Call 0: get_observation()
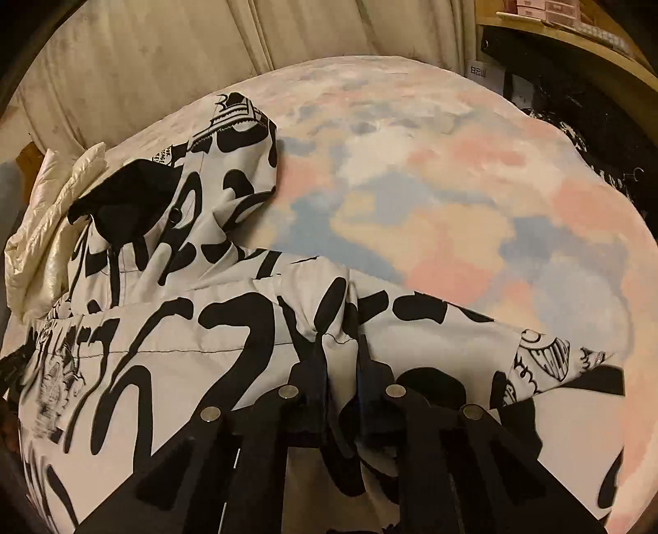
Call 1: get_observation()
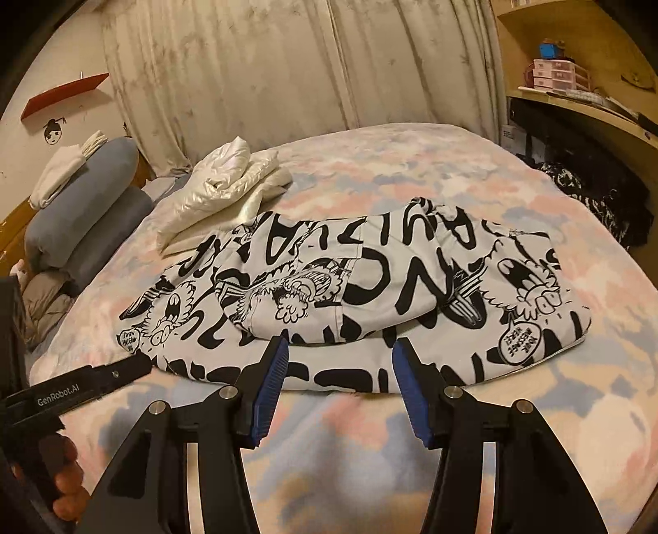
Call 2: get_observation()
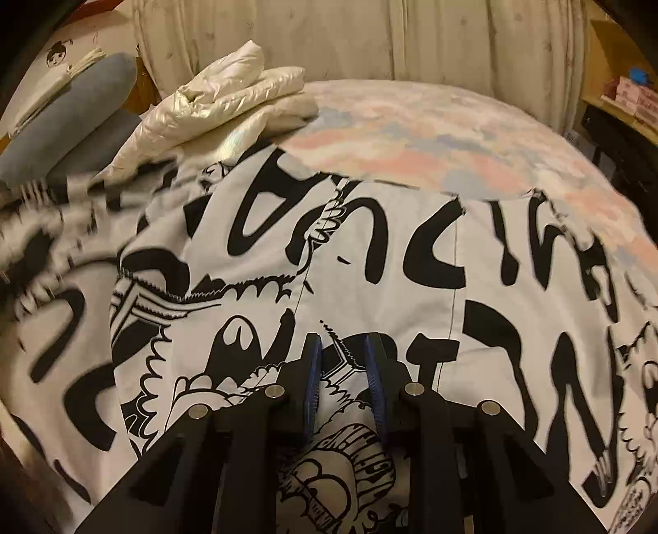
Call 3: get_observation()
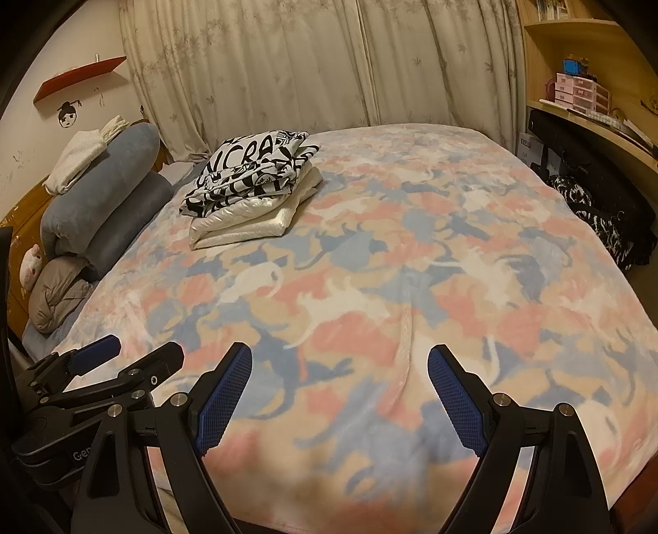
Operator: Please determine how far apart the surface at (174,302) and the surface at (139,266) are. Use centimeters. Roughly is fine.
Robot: 35 centimetres
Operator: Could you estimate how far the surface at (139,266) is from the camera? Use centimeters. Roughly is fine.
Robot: 70 centimetres
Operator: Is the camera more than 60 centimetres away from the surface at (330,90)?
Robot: Yes
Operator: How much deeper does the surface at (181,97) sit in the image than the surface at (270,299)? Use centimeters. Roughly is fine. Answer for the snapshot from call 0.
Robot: 67 centimetres
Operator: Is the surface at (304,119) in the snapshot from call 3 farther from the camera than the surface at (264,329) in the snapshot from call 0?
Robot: Yes
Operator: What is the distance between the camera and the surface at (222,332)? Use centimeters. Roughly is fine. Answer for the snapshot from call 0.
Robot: 15 centimetres
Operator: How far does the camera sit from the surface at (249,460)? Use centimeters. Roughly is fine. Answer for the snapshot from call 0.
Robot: 5 centimetres
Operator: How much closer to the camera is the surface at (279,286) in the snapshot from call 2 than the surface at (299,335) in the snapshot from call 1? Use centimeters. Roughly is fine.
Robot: 13 centimetres
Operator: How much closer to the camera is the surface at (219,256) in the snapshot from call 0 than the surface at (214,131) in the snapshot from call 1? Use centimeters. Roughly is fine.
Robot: 117 centimetres
